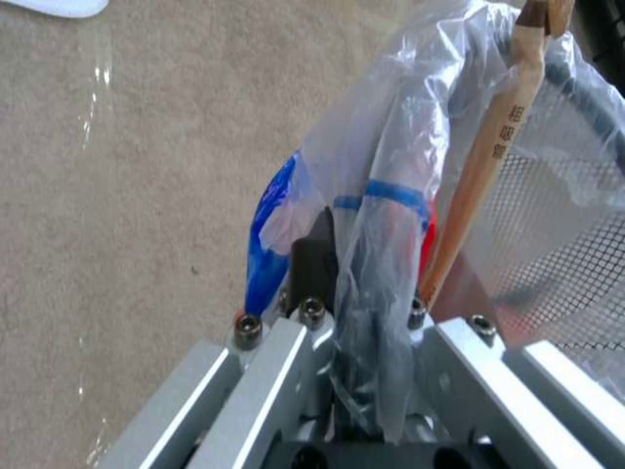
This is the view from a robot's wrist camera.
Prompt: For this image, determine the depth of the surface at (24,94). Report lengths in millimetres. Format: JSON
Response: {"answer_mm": 410}

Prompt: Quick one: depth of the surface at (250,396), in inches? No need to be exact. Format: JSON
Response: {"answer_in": 3}

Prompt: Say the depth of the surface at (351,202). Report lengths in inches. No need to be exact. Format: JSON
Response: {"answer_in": 4}

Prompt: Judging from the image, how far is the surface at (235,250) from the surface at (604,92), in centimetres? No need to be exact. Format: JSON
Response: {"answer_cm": 45}

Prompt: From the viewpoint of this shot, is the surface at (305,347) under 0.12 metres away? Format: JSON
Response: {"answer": true}

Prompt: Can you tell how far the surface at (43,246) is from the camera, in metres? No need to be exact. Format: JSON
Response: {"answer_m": 0.38}

